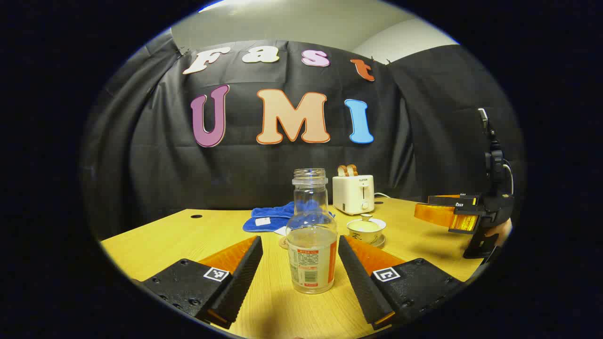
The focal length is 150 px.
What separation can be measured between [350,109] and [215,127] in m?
0.665

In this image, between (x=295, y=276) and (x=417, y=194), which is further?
(x=417, y=194)

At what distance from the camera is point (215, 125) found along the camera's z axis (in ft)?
1.864

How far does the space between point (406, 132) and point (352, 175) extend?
20.37 inches

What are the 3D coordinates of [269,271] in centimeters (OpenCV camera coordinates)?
(-5.8, 20.1, 21.1)

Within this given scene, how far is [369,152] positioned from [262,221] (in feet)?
2.036

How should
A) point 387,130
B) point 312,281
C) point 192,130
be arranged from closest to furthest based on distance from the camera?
point 312,281
point 192,130
point 387,130

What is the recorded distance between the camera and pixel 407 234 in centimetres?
27.8

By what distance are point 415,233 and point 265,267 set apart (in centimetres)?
35.4

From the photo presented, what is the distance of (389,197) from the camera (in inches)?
27.87

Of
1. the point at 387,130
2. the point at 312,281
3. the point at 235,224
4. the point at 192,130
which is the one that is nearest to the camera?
the point at 312,281

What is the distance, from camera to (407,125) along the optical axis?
0.696m

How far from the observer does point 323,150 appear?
2.207 feet

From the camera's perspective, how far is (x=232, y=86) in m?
0.586

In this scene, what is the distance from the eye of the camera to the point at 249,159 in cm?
61.6

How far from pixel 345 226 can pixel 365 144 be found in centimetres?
50.4

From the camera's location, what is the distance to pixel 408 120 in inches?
27.54

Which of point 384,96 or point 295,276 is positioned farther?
point 384,96

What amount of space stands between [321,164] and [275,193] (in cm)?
25.1

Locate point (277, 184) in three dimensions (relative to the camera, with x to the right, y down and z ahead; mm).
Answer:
(-104, 55, 639)

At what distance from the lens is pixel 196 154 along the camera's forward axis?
58.4cm

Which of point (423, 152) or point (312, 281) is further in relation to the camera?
point (423, 152)

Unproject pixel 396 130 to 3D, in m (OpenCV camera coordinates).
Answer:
(0.560, -0.288, 0.728)
